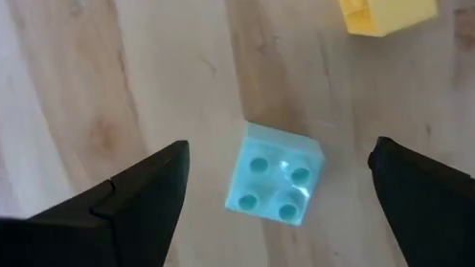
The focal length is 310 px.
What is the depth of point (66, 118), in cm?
13.5
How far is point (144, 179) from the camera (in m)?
0.075
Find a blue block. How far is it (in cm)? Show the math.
Pixel: (281, 160)
Opposite edges: (236, 164), (314, 185)
Span in pixels = √((314 - 236)² + (185 - 164)²) = 81 px
True span ≈ 3.1 cm
Distance = focal length × true span / span in pixels = 310 × 3.1 / 81 = 11.9 cm
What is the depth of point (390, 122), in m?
0.134
